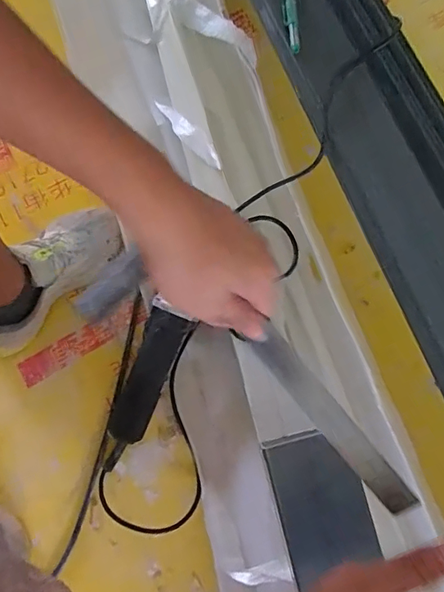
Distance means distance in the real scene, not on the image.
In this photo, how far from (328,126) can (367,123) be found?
50 millimetres

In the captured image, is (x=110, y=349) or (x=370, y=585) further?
(x=110, y=349)

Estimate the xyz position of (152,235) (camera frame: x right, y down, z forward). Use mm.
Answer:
(-46, -40, 301)

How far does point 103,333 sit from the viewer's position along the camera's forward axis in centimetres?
74.5

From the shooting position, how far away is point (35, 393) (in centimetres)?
73.2

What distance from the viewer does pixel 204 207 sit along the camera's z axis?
0.320m

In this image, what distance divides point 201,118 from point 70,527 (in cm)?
71.0

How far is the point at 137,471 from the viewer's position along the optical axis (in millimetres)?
714

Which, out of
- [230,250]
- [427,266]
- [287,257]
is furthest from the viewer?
[287,257]

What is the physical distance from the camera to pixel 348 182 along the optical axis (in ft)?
1.966

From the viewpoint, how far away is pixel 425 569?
1.068 ft

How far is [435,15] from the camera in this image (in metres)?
0.853

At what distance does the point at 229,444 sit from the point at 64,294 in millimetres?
351

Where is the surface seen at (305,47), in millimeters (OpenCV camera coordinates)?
(116, -345, 627)

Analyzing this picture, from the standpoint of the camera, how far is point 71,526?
2.281 feet

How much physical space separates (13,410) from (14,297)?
20.1 centimetres

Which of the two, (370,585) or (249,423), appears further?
(249,423)

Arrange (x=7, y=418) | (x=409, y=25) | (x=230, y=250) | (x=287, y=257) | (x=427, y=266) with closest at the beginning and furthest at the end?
(x=230, y=250) < (x=427, y=266) < (x=287, y=257) < (x=7, y=418) < (x=409, y=25)

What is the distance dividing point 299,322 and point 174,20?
0.550 meters

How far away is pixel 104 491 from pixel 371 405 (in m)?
0.412

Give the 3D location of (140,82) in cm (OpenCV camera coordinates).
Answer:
(-16.1, -42.1, 89.0)

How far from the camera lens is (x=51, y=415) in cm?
72.9

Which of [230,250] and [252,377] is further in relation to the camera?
[252,377]
